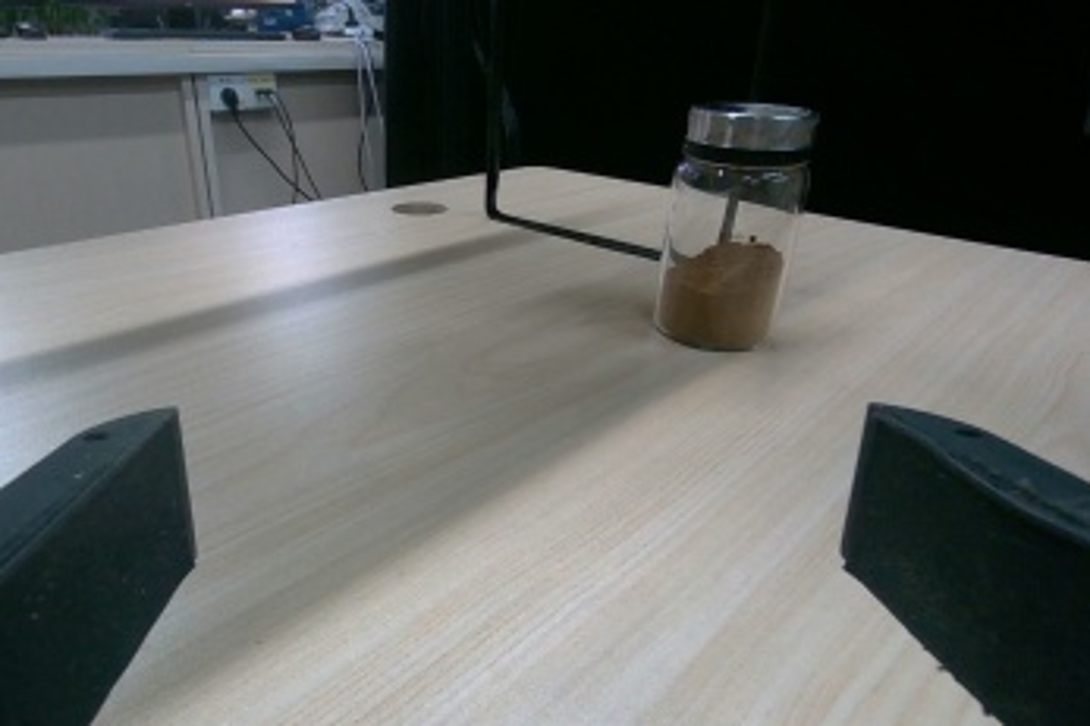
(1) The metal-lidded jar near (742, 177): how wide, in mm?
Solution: about 56 mm
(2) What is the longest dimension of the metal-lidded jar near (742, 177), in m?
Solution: about 0.11 m
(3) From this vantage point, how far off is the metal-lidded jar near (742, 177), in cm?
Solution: about 29 cm
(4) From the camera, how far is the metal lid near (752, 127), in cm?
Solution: about 29 cm
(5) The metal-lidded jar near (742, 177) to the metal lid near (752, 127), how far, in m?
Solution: about 0.02 m
